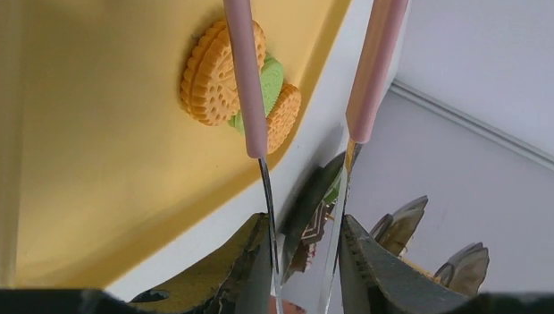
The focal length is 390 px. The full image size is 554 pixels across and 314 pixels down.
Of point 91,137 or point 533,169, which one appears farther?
point 533,169

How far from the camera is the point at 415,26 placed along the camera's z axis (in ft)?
2.468

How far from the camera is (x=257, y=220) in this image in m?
0.132

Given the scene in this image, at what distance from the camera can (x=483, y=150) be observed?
3.172 ft

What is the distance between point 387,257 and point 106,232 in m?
0.117

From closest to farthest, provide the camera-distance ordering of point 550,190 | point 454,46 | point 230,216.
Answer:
point 230,216
point 454,46
point 550,190

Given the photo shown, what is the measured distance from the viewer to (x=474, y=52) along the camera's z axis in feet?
2.342

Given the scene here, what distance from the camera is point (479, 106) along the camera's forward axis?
90.9cm

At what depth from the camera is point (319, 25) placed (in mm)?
275

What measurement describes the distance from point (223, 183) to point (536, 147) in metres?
0.974

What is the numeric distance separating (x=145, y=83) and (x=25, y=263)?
6.9 cm

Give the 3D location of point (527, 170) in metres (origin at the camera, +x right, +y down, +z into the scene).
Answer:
(0.643, 0.034, 0.937)

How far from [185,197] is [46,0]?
0.131 metres

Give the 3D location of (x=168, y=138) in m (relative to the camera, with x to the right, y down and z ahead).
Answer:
(-0.046, -0.008, 0.171)

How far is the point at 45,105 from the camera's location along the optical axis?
0.107 meters

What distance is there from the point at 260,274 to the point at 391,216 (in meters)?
0.490

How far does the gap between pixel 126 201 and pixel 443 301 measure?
135mm

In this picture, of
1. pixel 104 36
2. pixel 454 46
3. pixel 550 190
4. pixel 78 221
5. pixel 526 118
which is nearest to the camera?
pixel 104 36

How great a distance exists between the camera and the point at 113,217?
0.525 ft

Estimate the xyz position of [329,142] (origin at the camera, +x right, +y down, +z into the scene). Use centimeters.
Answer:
(7.6, -2.0, 55.7)

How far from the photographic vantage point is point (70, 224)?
0.454 feet

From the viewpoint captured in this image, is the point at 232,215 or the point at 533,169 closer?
the point at 232,215

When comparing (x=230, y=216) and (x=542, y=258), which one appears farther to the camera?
(x=542, y=258)
